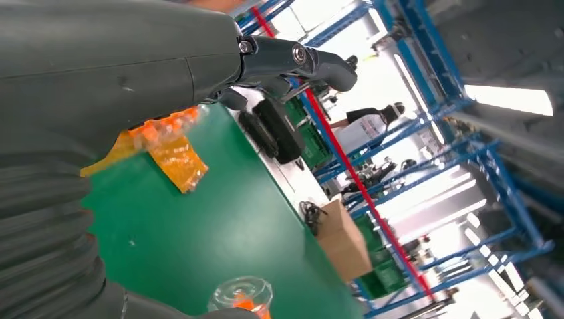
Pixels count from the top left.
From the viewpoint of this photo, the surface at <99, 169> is 39.4 cm away.
